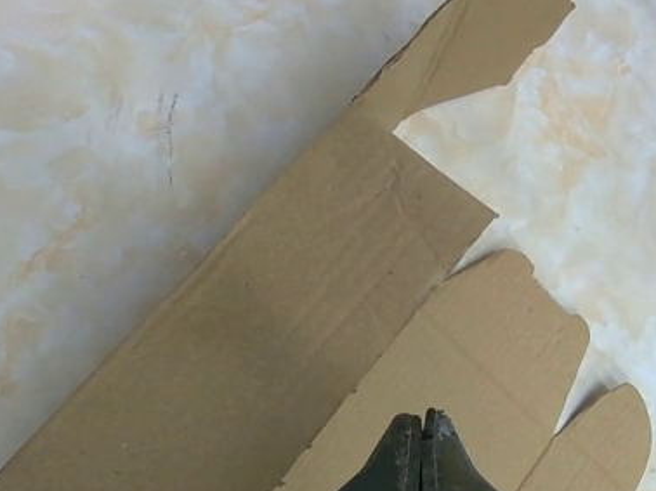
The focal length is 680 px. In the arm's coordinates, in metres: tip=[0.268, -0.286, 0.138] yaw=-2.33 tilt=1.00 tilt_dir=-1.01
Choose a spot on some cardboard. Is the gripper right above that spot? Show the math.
Cardboard: at (203, 408)
Going straight down, the gripper lands at: (313, 420)
Error right in the picture ≈ -0.045 m
Error up in the picture ≈ 0.005 m
Picture right, in the arm's axes = (cos(yaw), sin(yaw)) = (cos(-2.33), sin(-2.33)) = (-0.688, -0.725)
Picture up, in the arm's axes = (-sin(yaw), cos(yaw)) = (0.725, -0.688)
Move = error right × picture right + error up × picture up = -0.045 × (-0.688, -0.725) + 0.005 × (0.725, -0.688) = (0.035, 0.029) m
New position = tip + move = (0.268, -0.286) + (0.035, 0.029) = (0.303, -0.257) m
Length of the move = √(0.035² + 0.029²) = 0.045 m
Lined up (within 0.02 m)? 0.045 ≥ 0.02, so no
